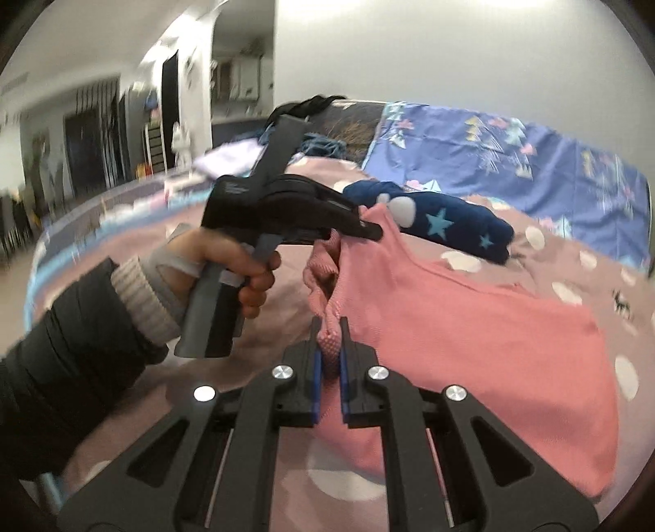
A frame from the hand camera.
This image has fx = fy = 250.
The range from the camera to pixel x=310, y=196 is eighteen centimetres.
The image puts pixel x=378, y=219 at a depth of twenty-seven centimetres.
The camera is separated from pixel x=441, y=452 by five centimetres.
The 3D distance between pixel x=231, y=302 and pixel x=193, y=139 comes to three hundred twenty-six centimetres.
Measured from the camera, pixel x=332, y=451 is fourteen centimetres away.
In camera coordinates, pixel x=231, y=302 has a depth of eighteen centimetres.
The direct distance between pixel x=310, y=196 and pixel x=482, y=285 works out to twenty-six centimetres.
